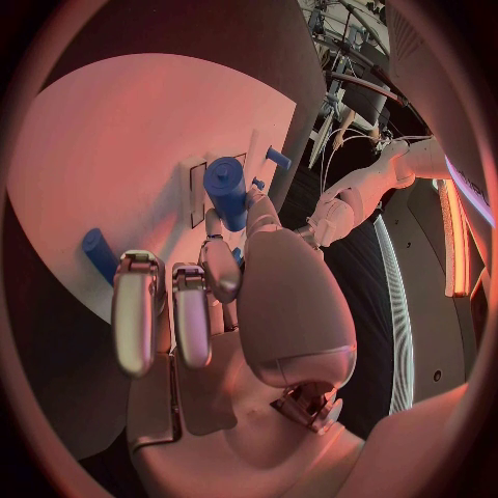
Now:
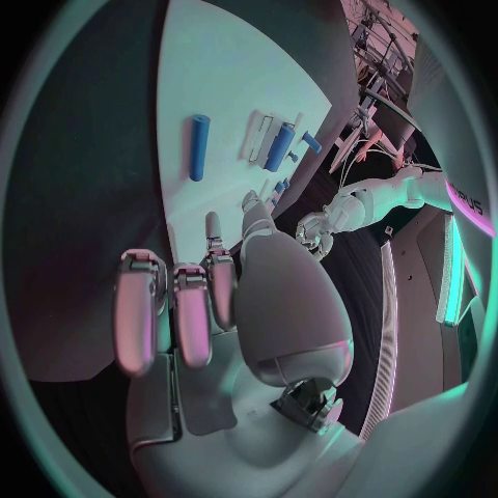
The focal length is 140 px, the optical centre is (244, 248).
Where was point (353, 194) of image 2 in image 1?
[337, 197]
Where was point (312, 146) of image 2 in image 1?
[280, 164]
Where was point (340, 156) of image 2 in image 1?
[317, 148]
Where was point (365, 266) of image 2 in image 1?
[362, 248]
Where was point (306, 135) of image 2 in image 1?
[270, 151]
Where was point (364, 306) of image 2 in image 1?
[368, 289]
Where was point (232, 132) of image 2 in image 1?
[155, 211]
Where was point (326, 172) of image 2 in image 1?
[306, 168]
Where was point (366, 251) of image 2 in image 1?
[360, 233]
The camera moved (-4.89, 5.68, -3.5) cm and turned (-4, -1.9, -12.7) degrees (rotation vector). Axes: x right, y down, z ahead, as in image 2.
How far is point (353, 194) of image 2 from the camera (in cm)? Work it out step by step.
In image 1: (337, 197)
Lens distortion: too large to triangulate
Depth: about 32.6 cm
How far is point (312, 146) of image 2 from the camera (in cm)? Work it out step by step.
In image 1: (280, 164)
Lens distortion: too large to triangulate
Depth: about 23.9 cm
